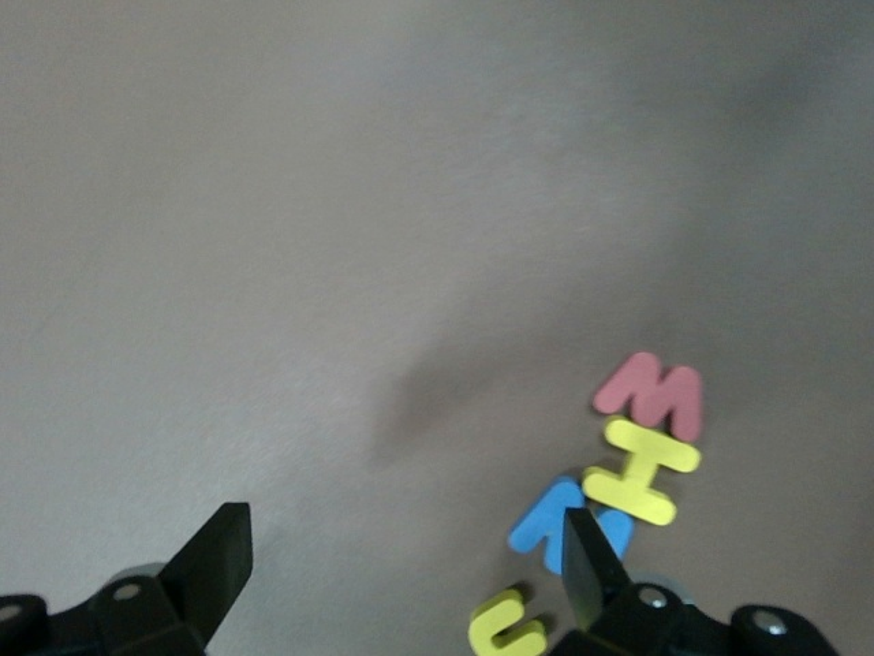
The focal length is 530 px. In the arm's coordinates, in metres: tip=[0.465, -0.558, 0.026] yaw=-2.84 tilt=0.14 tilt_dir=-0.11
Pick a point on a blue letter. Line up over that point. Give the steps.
Blue letter: at (546, 524)
Going straight down, the gripper lands at: (424, 497)
Error right in the image ≈ 0.044 m
Error up in the image ≈ -0.006 m
Image right, in the arm's axes = (cos(yaw), sin(yaw)) = (cos(-2.84), sin(-2.84)) = (-0.955, -0.297)
Image up, in the arm's axes = (-sin(yaw), cos(yaw)) = (0.297, -0.955)
Move = error right × image right + error up × image up = 0.044 × (-0.955, -0.297) + (-0.006) × (0.297, -0.955) = (-0.044, -0.007) m
Target = tip + move = (0.465, -0.558) + (-0.044, -0.007) = (0.421, -0.565) m
Distance to move = √((-0.044)² + (-0.007)²) = 0.045 m
Lined up before moving (within 0.02 m)? 0.045 ≥ 0.02, so no
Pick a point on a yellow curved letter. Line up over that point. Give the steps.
Yellow curved letter: at (486, 632)
Going straight down, the gripper lands at: (424, 497)
Error right in the image ≈ 0.023 m
Error up in the image ≈ -0.048 m
Image right, in the arm's axes = (cos(yaw), sin(yaw)) = (cos(-2.84), sin(-2.84)) = (-0.955, -0.297)
Image up, in the arm's axes = (-sin(yaw), cos(yaw)) = (0.297, -0.955)
Move = error right × image right + error up × image up = 0.023 × (-0.955, -0.297) + (-0.048) × (0.297, -0.955) = (-0.036, 0.039) m
Target = tip + move = (0.465, -0.558) + (-0.036, 0.039) = (0.429, -0.519) m
Distance to move = √((-0.036)² + 0.039²) = 0.053 m
Lined up before moving (within 0.02 m)? 0.053 ≥ 0.02, so no
